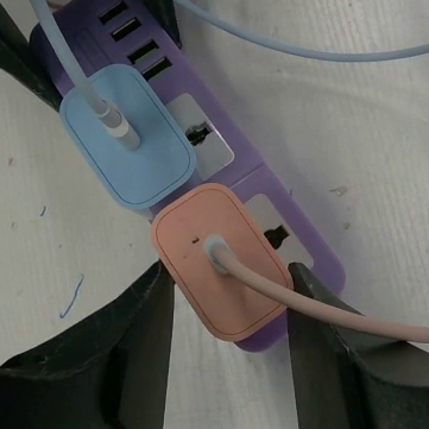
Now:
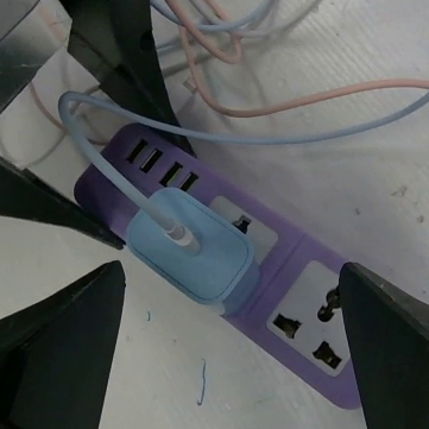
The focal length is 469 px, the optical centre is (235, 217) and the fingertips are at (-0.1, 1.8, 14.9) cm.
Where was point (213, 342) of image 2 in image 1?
[100, 261]
